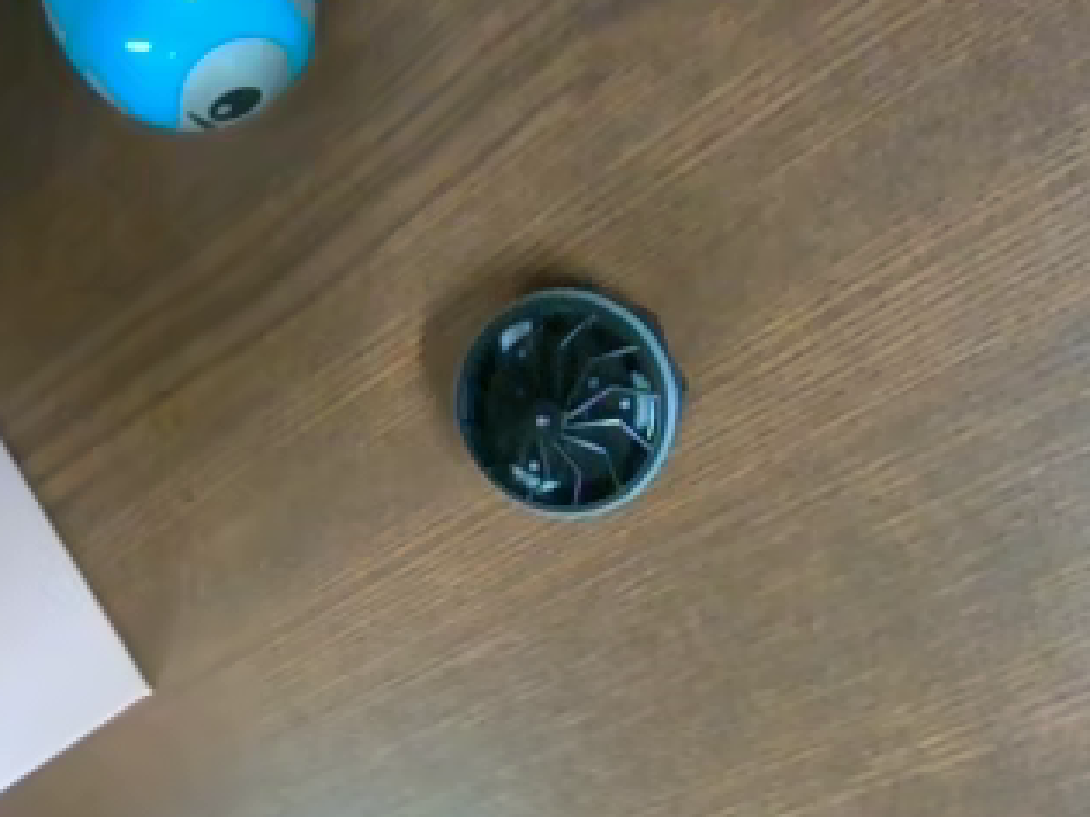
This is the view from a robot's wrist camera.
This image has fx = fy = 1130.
Prompt: If a laser pointer's dot moved from the dark disc to the blue ball on a screen displaying this picture, would it travel right or left?
A) left
B) right
Response: A

Prompt: If this image were a map with north pointing up, which of the dark disc or the blue ball would lie further north?
A) the dark disc
B) the blue ball
Response: B

Prompt: In standard image pixel coordinates, would the check x(the blue ball) < x(the dark disc) pass?
A) no
B) yes
Response: B

